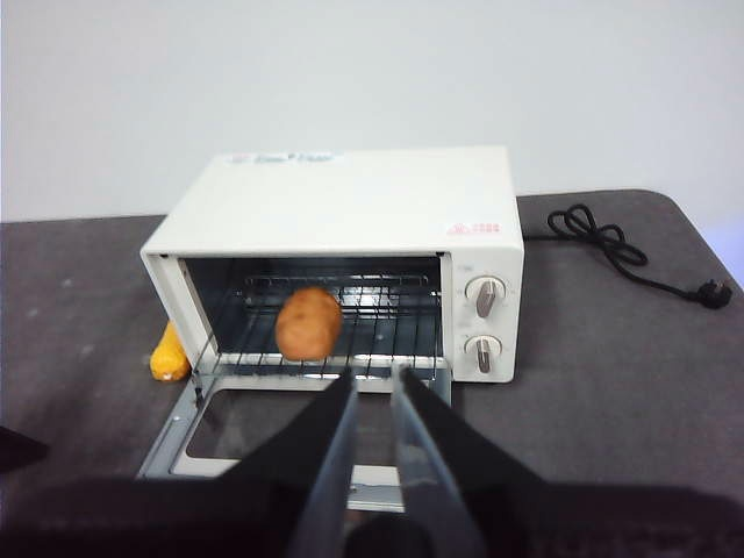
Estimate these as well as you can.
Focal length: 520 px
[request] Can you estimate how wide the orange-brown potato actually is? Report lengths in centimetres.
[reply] 6.4
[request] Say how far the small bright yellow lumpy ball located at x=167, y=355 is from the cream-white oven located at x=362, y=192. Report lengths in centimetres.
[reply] 30.3
